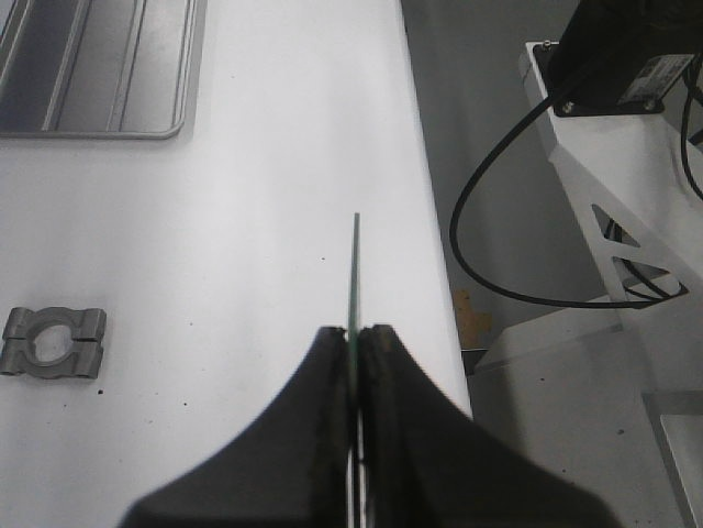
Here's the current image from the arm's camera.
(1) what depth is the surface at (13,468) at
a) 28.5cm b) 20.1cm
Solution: a
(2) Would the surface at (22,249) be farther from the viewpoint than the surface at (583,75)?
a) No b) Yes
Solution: a
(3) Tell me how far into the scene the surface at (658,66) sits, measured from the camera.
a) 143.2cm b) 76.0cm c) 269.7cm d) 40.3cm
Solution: d
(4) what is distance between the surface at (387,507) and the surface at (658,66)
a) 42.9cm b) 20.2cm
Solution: a
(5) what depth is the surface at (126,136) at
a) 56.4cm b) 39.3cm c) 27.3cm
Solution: b
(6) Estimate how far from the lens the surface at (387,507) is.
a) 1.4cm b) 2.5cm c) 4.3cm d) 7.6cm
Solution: d
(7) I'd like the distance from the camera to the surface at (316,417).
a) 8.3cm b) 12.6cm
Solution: a
